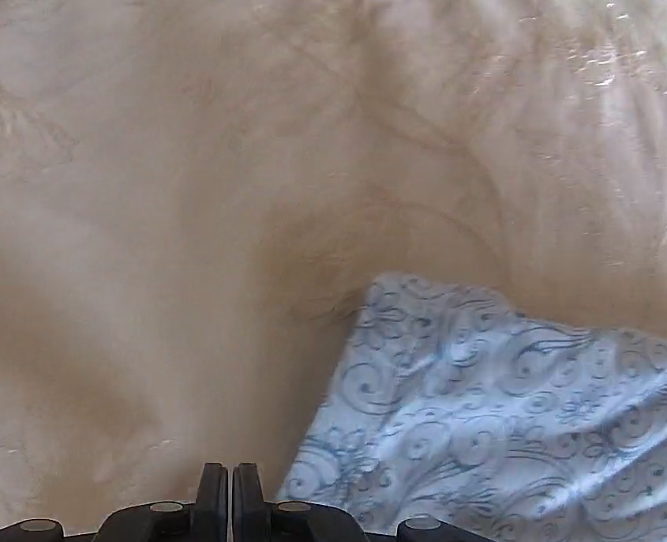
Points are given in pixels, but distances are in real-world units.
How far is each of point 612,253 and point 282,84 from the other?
141 mm

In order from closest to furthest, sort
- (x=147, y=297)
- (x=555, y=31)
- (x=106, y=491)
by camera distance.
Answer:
(x=106, y=491) → (x=147, y=297) → (x=555, y=31)

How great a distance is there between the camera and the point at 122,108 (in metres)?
0.209

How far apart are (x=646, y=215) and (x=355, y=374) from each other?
14.3cm

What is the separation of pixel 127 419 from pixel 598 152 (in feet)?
0.673

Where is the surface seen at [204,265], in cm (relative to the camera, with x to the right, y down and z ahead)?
(-4.3, -0.2, 19.2)

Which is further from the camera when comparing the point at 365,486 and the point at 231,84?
the point at 231,84

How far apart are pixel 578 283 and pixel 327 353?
0.097 meters

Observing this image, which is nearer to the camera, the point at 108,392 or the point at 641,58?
the point at 108,392

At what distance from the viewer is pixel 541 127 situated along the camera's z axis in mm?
223

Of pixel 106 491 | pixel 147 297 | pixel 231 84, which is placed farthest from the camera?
pixel 231 84

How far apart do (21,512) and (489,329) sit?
0.154 meters

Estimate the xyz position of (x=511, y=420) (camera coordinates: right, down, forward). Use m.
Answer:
(0.055, 0.044, 0.170)

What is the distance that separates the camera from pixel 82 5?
0.228 m

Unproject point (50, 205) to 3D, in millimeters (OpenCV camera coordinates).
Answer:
(-98, -25, 190)

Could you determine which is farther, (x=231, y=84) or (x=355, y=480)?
(x=231, y=84)

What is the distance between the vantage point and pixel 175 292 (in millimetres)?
188

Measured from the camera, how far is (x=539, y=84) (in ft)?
0.758

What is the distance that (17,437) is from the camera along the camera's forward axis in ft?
0.533

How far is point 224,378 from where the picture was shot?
181 mm

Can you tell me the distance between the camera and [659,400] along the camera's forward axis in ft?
0.579

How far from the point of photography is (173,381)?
17.8 cm

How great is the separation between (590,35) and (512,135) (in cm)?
8.3
